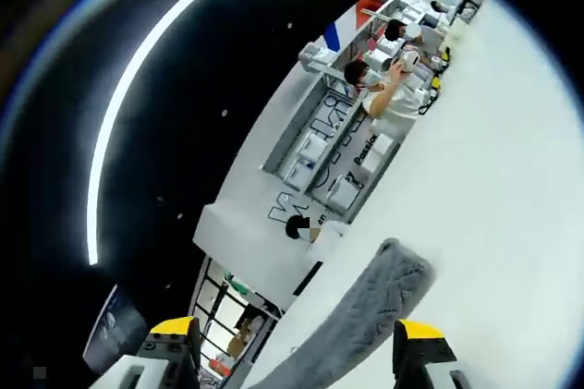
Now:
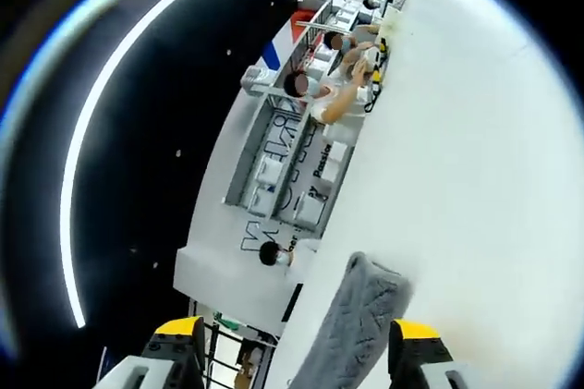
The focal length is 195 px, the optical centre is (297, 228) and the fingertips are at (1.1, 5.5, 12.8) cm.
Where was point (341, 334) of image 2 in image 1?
[363, 306]
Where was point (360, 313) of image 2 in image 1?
[389, 286]
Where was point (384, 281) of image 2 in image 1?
[415, 262]
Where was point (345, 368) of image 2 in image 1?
[363, 334]
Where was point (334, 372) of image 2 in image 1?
[349, 339]
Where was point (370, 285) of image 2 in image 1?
[402, 262]
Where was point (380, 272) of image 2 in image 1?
[412, 255]
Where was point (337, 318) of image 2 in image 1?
[362, 292]
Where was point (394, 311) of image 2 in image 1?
[417, 290]
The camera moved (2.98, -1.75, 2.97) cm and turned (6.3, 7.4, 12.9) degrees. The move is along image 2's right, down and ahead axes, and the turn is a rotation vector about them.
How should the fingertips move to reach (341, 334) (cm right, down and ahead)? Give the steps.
Match in image 1: (363, 306)
Lens distortion: too large to triangulate
Depth ≈ 21.3 cm
Right of the camera ≈ 5.4 cm
Down from the camera ≈ 13.1 cm
Offset = (right, down, depth) − fingertips = (5.4, 13.1, 21.3) − (1.1, 5.5, 12.8) = (4.3, 7.6, 8.5) cm
If I closed now, would that point be between the fingertips? no
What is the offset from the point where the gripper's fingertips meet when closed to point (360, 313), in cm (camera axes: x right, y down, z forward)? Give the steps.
Match in image 1: (389, 286)
Lens distortion: too large to triangulate
Depth ≈ 16.8 cm
Right of the camera ≈ 6.1 cm
Down from the camera ≈ 8.2 cm
Offset = (right, down, depth) − fingertips = (6.1, 8.2, 16.8) − (1.1, 5.5, 12.8) = (5.0, 2.7, 4.0) cm
If I closed now, would that point be between the fingertips? no
